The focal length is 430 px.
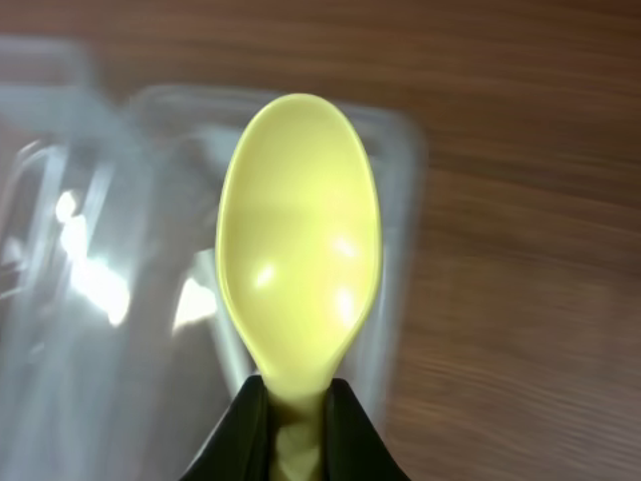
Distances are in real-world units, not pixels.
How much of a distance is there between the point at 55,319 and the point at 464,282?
25.9 centimetres

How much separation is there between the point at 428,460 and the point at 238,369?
0.12 meters

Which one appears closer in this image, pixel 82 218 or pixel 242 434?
pixel 242 434

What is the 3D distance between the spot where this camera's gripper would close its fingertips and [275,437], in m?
0.01

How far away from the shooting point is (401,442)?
0.794ft

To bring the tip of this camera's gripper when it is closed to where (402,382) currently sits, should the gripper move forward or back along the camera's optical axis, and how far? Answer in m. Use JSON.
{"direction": "forward", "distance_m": 0.154}

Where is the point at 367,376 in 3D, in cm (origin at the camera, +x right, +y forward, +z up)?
(2.7, 25.1, -7.8)

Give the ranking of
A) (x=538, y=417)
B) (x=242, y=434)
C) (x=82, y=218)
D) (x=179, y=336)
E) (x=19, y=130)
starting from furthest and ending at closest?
(x=19, y=130) > (x=82, y=218) > (x=179, y=336) > (x=538, y=417) > (x=242, y=434)

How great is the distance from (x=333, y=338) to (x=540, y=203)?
22.3 centimetres

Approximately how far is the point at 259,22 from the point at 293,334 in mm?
288

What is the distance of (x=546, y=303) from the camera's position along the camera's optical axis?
253 millimetres

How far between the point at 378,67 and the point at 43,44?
25.9cm

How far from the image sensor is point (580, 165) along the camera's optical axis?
26.9 cm

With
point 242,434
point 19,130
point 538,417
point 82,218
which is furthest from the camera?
point 19,130

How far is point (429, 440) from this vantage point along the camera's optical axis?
0.24 meters

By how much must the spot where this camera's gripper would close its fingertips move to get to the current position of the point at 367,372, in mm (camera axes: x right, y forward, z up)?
(32, 157, -41)

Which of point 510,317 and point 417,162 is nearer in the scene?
point 510,317

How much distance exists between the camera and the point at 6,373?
267 mm

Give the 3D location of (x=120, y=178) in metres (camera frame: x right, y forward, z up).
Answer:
(-0.138, 0.291, 0.043)

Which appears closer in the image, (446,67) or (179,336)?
(179,336)

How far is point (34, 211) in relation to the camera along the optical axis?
291 mm

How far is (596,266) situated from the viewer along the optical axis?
0.26 metres

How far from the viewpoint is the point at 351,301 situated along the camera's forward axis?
0.09 meters

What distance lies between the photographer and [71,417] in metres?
0.26

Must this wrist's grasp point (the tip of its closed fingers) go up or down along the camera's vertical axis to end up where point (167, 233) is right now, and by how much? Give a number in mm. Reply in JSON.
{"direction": "up", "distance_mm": 39}

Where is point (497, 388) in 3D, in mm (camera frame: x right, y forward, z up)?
(98, 245, -82)

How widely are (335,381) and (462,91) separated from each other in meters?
0.25
